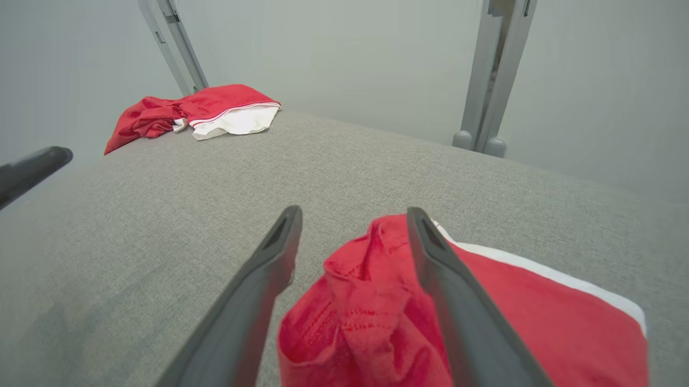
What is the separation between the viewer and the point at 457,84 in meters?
0.546

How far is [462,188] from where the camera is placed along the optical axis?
270 mm

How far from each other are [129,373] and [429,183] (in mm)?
298

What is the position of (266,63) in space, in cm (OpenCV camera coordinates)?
(-23.4, -39.6, 81.2)

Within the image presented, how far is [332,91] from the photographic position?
0.738 m

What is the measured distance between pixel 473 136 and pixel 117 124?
73.4cm

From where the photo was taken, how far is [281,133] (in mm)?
407

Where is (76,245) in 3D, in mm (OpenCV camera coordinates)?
(-292, 59, 281)

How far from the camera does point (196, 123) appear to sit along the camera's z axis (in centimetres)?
44.3

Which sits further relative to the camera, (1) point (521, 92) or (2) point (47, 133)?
(2) point (47, 133)

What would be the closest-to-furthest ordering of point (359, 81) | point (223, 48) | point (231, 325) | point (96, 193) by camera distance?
point (231, 325), point (96, 193), point (359, 81), point (223, 48)

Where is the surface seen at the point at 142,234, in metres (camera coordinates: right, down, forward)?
(-0.209, 0.045, 0.274)

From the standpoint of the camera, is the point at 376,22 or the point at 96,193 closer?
the point at 96,193

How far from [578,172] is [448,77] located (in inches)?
12.70

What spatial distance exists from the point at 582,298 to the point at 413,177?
0.177m

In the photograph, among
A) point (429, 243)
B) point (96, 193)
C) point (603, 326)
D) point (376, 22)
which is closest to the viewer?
point (429, 243)

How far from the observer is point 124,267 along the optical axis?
247 mm

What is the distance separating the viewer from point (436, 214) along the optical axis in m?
0.243

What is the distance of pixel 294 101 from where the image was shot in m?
0.846

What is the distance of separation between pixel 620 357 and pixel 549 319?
30 mm

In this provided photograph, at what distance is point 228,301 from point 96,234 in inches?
13.12

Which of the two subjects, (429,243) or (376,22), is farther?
(376,22)

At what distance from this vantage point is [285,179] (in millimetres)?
309
